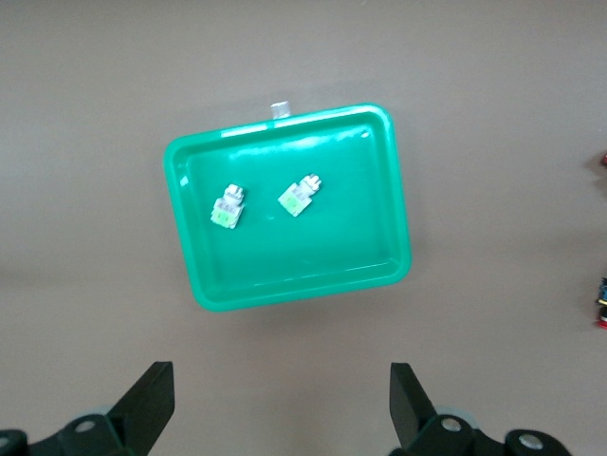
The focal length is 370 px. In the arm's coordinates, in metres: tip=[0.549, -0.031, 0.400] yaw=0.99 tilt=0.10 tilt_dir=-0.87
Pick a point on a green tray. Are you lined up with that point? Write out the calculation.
Green tray: pixel (346, 244)
Spot straight below the gripper: (307, 224)
Offset right in the picture ≈ 0.061 m
Offset up in the picture ≈ -0.032 m
Picture right, in the arm's axes = (cos(yaw), sin(yaw)) = (cos(0.99), sin(0.99)) = (0.549, 0.836)
Picture up, in the arm's axes = (-sin(yaw), cos(yaw)) = (-0.836, 0.549)
Move = offset right × picture right + offset up × picture up = 0.061 × (0.549, 0.836) + (-0.032) × (-0.836, 0.549) = (0.060, 0.033) m
Target = tip + move = (0.549, -0.031) + (0.060, 0.033) = (0.609, 0.002) m
Length of the move = √(0.060² + 0.033²) = 0.068 m
Lined up (within 0.02 m)? 0.068 ≥ 0.02, so no
